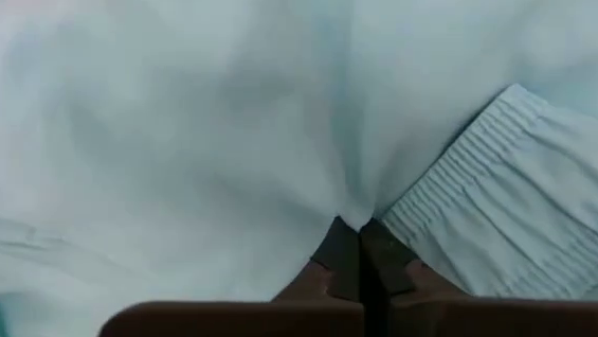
How far is the ribbed hem at (478, 143) from where the picture was taken?
3.8 inches
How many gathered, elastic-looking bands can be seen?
One
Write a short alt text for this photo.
A dark two-fingered gripper at the edge of a pale blue fabric with a gathered, elastic-looking band.
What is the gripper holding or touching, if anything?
Pale blue fabric
Distance from pixel (179, 195) to the ribbed hem at (478, 143)?
3.7 inches
